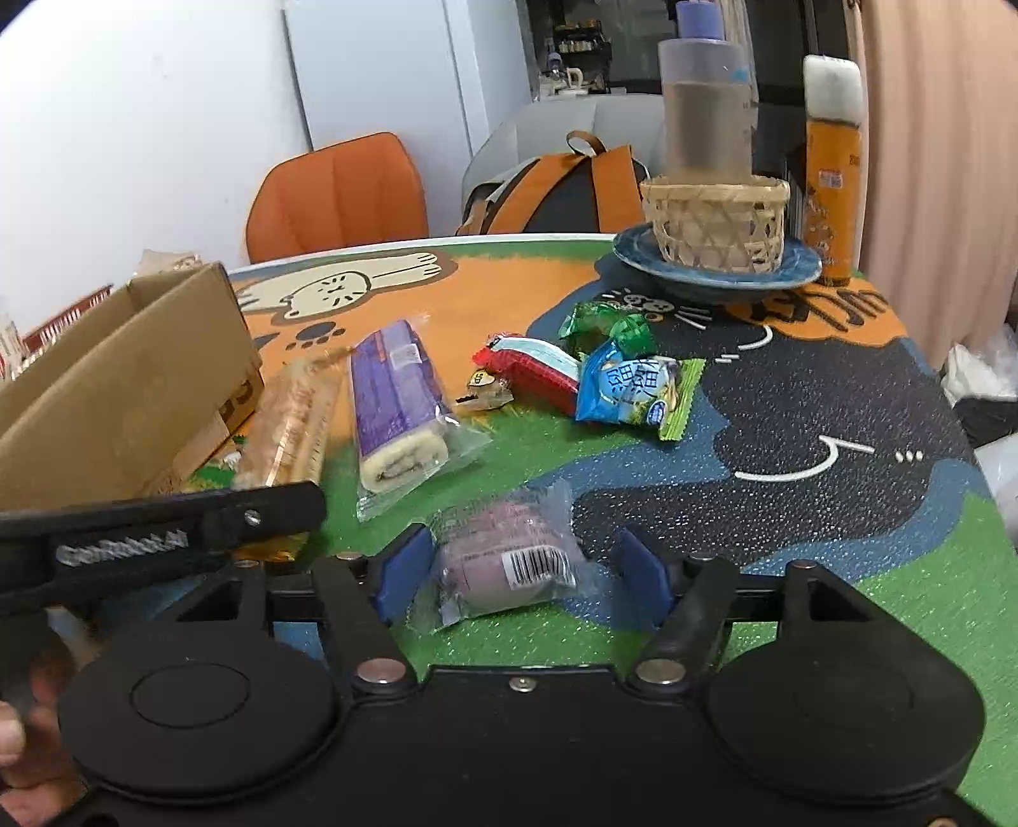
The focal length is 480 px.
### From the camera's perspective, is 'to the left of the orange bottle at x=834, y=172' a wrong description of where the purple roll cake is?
no

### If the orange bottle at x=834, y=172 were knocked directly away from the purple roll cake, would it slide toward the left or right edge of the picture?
right

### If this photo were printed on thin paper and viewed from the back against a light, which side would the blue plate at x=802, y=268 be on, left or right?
left

